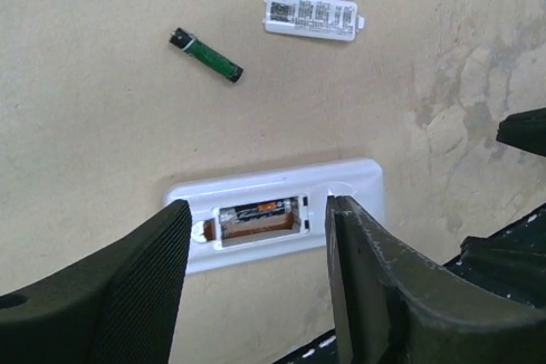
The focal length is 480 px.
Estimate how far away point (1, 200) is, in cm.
23.7
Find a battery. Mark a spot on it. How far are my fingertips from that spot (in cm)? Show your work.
Where the fingertips would meet: at (264, 203), depth ≈ 14.8 cm
Battery: at (185, 41), depth ≈ 25.6 cm
Ahead = object depth - fingertip depth = 25.6 - 14.8 = 10.8 cm
Right of the fingertips ≈ -4.8 cm
Down from the fingertips ≈ -6.9 cm
Total distance = sqrt(ahead^2 + right^2 + down^2) = sqrt(10.8^2 + (-4.8)^2 + (-6.9)^2) = 13.7 cm
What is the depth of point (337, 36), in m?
0.290
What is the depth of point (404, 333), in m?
0.065
